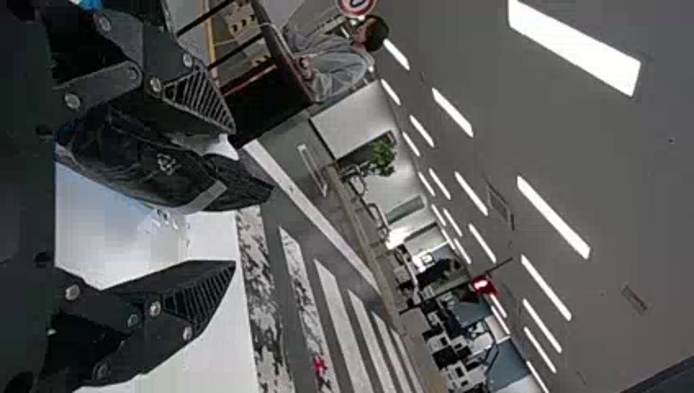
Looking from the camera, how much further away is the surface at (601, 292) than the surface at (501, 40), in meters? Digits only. 0.67
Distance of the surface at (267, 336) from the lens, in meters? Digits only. 2.17
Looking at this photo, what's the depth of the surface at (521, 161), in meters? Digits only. 4.36
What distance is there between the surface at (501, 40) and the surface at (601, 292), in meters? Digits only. 3.10
